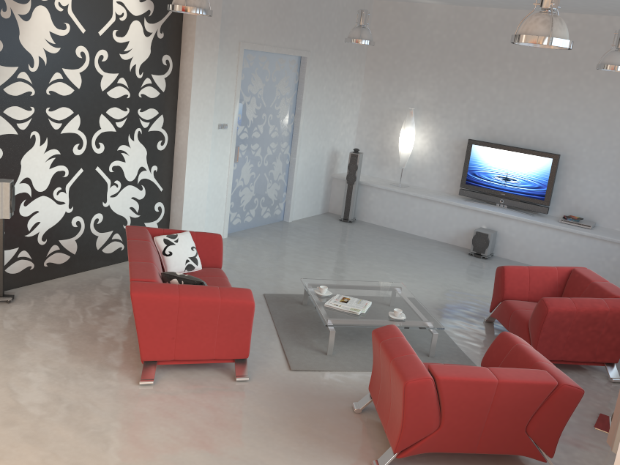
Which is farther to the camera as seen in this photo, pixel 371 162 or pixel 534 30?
pixel 371 162

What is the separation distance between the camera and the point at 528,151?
9.31 meters

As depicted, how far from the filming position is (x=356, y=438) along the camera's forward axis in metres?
4.44

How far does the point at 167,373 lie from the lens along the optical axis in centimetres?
501

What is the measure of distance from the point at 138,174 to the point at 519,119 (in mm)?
5616

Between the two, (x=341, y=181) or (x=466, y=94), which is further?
(x=341, y=181)

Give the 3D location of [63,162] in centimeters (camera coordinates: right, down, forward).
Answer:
(-240, -68, 637)

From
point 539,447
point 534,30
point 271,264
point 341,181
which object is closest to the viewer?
point 534,30

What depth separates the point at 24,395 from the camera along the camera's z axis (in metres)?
4.50

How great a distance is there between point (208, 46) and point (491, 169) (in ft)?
15.2

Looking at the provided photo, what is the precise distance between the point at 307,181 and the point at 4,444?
22.2 ft

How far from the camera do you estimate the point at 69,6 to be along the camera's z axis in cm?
601

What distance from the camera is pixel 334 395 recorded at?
16.3 feet

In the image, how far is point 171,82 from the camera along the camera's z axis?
7.29m

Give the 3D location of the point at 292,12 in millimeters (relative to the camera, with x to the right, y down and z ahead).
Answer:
(-238, -3002, 8804)

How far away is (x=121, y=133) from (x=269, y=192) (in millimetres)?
3031

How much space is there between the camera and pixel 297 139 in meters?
9.63

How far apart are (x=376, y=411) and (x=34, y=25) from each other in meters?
4.42

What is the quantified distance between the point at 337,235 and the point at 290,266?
1.83 m

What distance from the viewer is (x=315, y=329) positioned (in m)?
6.12

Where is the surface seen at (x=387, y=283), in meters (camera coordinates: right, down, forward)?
(0.81, 0.53, 6.75)

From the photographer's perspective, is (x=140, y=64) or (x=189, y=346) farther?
(x=140, y=64)

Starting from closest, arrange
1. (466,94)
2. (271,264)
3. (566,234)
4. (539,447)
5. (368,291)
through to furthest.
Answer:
(539,447) < (368,291) < (271,264) < (566,234) < (466,94)
